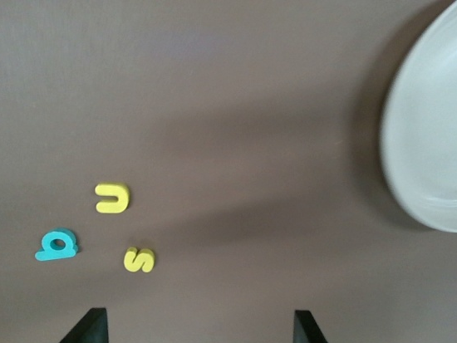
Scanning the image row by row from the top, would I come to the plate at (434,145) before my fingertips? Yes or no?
Yes.
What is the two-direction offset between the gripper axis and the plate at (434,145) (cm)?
18.7 centimeters right, 9.3 centimeters up.
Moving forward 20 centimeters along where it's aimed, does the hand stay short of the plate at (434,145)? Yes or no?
No.
